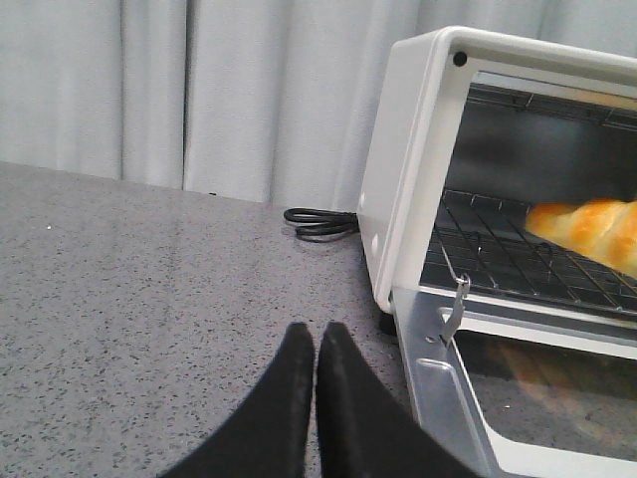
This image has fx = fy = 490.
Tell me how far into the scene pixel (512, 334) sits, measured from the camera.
11.4 inches.
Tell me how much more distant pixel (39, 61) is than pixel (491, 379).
9.4 inches.
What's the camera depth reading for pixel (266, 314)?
13.5 inches.
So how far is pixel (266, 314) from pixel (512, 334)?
6.3 inches.
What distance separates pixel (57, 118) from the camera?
22.2 inches.
